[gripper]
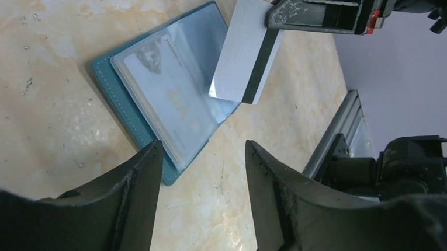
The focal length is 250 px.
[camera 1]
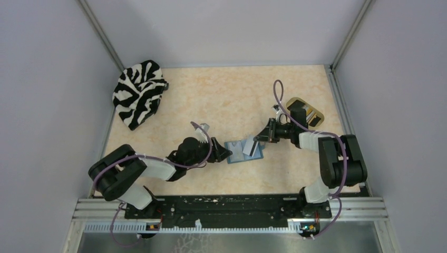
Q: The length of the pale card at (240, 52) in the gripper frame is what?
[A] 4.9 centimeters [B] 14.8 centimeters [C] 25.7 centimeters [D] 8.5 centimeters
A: [D] 8.5 centimeters
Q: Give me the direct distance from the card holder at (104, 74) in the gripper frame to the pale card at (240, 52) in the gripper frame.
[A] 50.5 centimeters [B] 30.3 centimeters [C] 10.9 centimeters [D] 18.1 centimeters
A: [C] 10.9 centimeters
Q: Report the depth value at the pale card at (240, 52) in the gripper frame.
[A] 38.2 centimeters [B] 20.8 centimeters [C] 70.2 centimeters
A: [B] 20.8 centimeters
